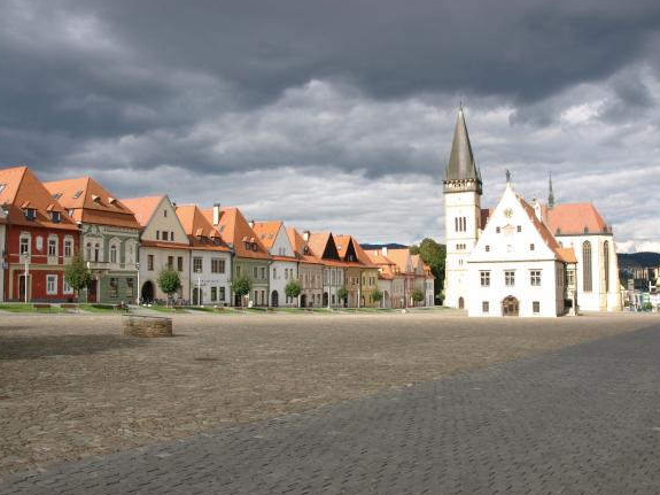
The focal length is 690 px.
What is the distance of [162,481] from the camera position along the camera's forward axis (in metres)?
6.67

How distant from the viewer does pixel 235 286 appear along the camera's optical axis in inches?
2872

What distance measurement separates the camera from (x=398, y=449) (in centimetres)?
813

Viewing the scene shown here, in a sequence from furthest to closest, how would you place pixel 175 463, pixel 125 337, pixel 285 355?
pixel 125 337 → pixel 285 355 → pixel 175 463

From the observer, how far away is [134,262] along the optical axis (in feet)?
227

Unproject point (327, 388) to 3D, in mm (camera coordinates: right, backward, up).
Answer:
(-44, -13208, -2726)

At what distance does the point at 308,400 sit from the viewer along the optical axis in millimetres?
11777

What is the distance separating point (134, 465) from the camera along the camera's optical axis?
727 cm

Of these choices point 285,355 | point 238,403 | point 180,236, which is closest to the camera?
point 238,403

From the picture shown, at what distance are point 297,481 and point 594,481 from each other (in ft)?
9.72

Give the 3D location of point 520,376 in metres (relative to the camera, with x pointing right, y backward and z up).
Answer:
(4.38, -15.64, -2.95)

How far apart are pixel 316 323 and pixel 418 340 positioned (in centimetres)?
1679

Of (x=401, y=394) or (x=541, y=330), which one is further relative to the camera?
(x=541, y=330)

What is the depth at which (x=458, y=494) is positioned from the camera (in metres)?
6.36

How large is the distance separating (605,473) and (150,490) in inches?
182

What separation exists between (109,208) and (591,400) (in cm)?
6139

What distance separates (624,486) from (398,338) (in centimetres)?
2317

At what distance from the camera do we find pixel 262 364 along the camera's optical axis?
684 inches

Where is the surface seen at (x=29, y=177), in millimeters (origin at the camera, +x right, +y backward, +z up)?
(-27735, -63721, 6450)

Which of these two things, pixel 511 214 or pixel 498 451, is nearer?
pixel 498 451

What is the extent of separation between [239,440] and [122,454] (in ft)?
4.73

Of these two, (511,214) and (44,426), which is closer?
(44,426)

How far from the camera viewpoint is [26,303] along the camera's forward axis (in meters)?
53.4
